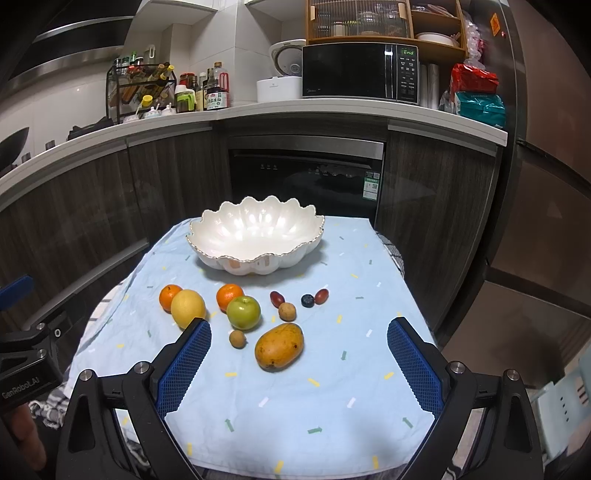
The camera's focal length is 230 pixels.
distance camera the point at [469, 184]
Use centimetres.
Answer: Approximately 46.4 centimeters.
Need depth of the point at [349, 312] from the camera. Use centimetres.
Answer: Approximately 33.3 centimeters.
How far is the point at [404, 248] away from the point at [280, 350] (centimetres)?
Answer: Approximately 55.6 centimeters.
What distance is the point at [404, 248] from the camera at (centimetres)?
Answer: Approximately 65.7 centimeters.
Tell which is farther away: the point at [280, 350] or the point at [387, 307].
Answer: The point at [387, 307].
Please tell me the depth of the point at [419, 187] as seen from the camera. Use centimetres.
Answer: Approximately 54.7 centimeters.
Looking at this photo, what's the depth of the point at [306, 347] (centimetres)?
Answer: Approximately 28.1 centimeters.
